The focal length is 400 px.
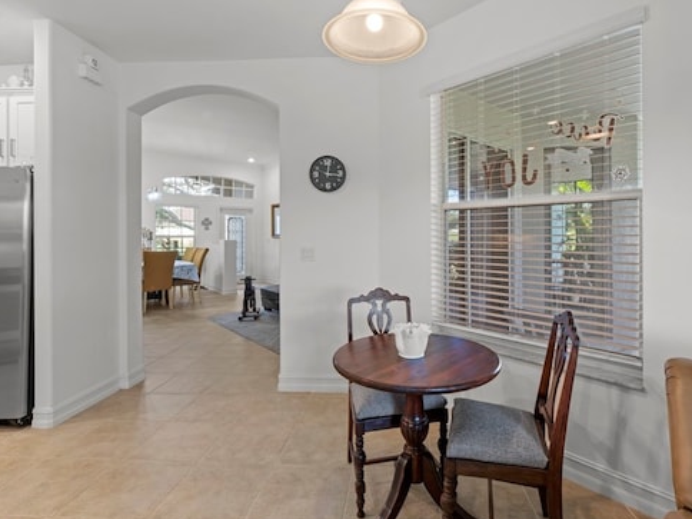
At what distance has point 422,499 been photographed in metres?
1.89

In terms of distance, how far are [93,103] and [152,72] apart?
20.7 inches

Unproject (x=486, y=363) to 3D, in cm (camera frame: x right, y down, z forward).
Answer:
(59, 43, 161)

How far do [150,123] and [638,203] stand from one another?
21.0 ft

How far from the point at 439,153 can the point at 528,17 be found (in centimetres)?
94

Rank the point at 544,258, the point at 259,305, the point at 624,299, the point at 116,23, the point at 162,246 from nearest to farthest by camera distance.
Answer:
the point at 624,299
the point at 544,258
the point at 116,23
the point at 259,305
the point at 162,246

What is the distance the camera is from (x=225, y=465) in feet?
7.49

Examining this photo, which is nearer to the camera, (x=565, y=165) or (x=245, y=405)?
(x=565, y=165)

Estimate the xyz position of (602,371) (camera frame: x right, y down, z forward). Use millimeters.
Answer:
(1261, 546, 1834)

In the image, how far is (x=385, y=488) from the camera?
6.56ft

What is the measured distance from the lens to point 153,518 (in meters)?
1.90

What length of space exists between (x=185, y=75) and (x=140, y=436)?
273 cm

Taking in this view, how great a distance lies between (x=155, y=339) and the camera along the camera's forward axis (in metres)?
5.16

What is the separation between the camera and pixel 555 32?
6.46 ft

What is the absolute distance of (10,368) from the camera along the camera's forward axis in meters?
2.84

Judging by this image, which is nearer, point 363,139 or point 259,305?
point 363,139

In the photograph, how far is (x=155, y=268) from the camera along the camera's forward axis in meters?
6.78

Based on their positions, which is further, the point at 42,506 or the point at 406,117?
the point at 406,117

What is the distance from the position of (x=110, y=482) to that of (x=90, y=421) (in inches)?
36.0

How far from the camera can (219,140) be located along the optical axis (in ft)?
23.4

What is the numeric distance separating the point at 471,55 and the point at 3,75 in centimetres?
382

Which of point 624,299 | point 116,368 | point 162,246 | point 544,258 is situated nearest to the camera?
point 624,299

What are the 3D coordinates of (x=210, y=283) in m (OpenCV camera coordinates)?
(-2.98, 0.53, 9.29)
